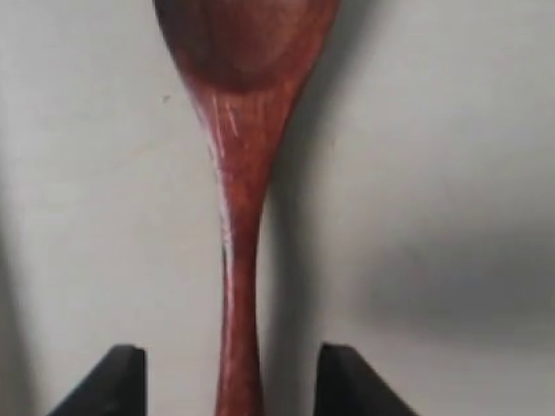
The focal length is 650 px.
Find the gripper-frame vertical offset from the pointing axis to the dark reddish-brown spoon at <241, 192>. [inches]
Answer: 1.1 inches up
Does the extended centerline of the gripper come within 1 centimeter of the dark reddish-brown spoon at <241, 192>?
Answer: no
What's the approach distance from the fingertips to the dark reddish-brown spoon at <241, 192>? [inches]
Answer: 1.3 inches
